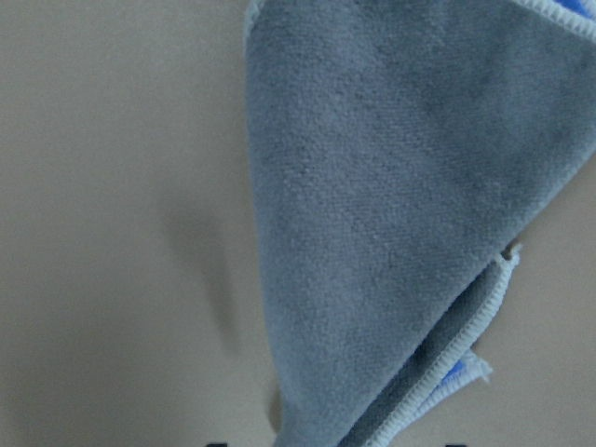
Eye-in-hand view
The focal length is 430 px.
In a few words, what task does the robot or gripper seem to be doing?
Handling or folding a cloth
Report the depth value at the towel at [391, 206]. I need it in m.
0.165
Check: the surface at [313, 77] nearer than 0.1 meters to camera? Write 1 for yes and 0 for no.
0
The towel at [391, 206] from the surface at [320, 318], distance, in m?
0.050
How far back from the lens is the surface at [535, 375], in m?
0.187
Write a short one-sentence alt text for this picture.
A close-up view from above of a soft grey-blue cloth folded over itself on a plain greyish surface.
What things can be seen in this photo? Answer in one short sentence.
A folded grey-blue cloth with light stitched edges and some bright blue fabric showing lies on a plain surface, with dark gripper tips at the bottom edge.
